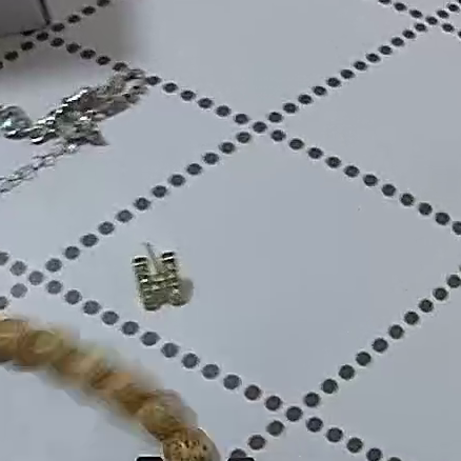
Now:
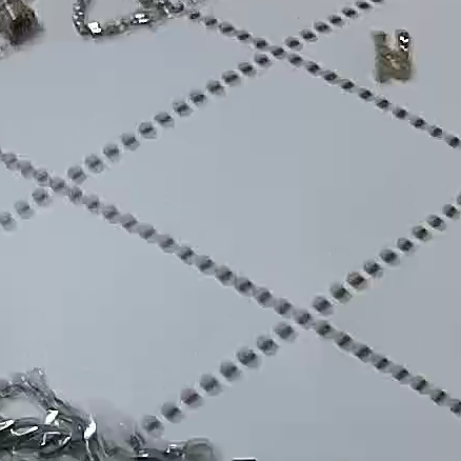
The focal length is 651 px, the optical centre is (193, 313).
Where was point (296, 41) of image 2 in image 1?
[57, 262]
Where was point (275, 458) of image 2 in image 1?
out of view
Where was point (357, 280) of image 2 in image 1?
out of view
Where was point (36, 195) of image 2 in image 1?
out of view
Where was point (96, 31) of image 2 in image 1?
out of view
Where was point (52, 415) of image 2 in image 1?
out of view
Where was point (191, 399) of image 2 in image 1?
out of view
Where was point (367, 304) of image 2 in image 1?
out of view
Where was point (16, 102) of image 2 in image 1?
out of view
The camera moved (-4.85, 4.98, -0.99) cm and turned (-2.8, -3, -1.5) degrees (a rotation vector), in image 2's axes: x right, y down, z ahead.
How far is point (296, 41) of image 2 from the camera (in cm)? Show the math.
In image 1: (57, 262)
Lens distortion: too large to triangulate
Depth ≈ 15.3 cm
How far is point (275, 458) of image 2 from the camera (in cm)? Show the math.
In image 1: out of view, so can't triangulate
Depth ≈ 13.1 cm
